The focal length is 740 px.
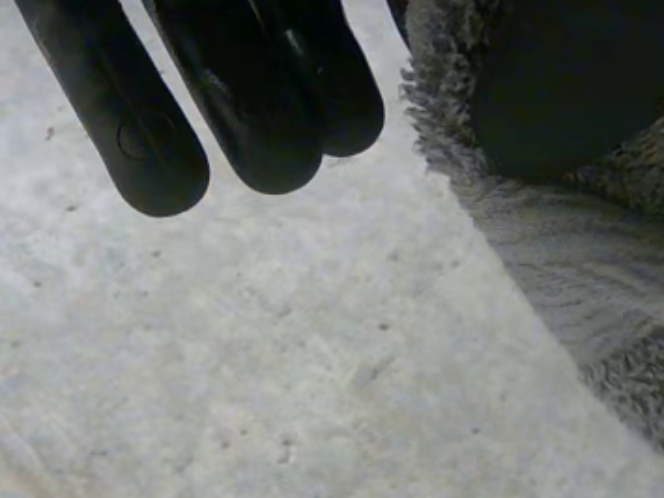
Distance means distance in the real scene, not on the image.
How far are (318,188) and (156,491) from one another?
1.451 ft

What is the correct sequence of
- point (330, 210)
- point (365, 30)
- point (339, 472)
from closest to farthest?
point (339, 472) < point (330, 210) < point (365, 30)

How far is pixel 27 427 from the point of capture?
70.5 cm

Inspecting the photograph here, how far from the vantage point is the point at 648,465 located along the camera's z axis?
0.800 m

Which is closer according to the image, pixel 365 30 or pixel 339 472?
pixel 339 472

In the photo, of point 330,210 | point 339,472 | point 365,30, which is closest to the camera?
point 339,472

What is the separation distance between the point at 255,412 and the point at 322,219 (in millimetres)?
281

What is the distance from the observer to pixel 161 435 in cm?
72.5

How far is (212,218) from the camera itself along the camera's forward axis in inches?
35.85

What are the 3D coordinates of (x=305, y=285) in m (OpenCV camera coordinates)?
(-0.030, 0.042, 0.871)

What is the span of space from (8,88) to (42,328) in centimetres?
39.5

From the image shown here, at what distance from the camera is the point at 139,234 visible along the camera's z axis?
87.3 centimetres

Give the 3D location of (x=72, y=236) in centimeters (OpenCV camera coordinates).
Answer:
(-29.8, -1.5, 85.3)

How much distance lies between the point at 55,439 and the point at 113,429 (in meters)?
0.052

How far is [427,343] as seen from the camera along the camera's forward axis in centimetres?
84.9

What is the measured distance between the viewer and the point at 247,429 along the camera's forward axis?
74.4 centimetres

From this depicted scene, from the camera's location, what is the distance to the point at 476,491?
2.449ft

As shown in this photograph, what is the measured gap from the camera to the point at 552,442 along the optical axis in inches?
31.40

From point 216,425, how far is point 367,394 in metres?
0.162

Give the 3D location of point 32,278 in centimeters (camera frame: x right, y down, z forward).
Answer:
(-32.4, 3.0, 80.9)

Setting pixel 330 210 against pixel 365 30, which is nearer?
pixel 330 210

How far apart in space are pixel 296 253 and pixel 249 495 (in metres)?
0.299
